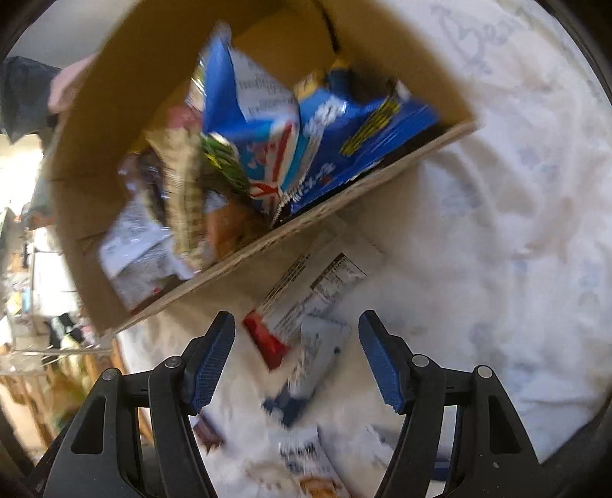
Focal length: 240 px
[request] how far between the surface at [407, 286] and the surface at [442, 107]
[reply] approximately 9.6 cm
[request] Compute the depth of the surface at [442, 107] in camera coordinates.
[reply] approximately 5.3 cm
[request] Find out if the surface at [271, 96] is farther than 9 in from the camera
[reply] no
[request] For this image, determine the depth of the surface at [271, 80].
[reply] approximately 9.5 cm
